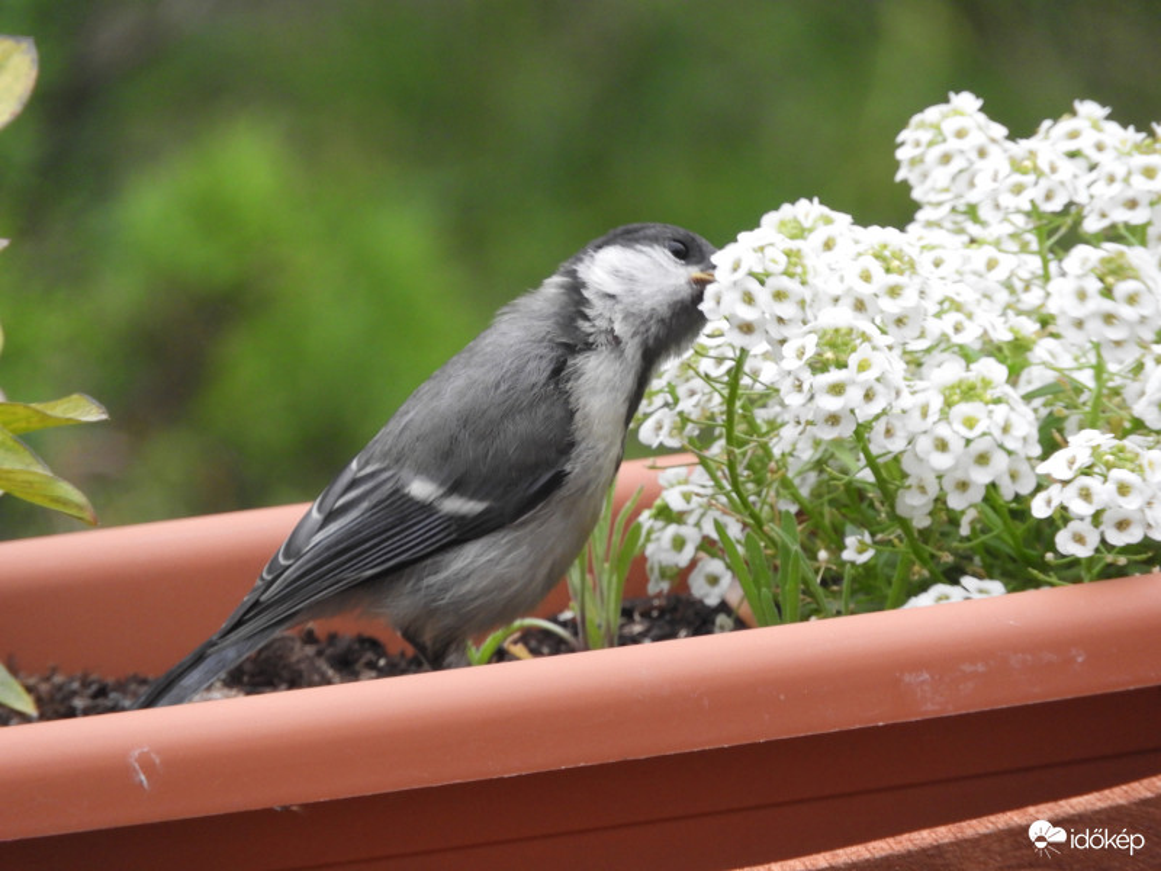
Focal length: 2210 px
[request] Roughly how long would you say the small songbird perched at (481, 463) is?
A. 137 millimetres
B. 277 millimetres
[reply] A
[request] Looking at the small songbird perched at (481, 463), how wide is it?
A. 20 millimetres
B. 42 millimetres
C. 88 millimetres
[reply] B
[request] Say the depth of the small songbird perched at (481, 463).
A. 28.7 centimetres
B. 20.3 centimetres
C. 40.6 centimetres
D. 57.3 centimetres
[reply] C
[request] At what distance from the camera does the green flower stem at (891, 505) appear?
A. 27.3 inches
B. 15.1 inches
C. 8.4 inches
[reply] B
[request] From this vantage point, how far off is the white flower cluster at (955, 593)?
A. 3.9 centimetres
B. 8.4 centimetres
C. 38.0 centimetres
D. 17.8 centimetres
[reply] C
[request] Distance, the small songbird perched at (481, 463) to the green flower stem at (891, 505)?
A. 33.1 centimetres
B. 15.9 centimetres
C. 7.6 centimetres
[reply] C
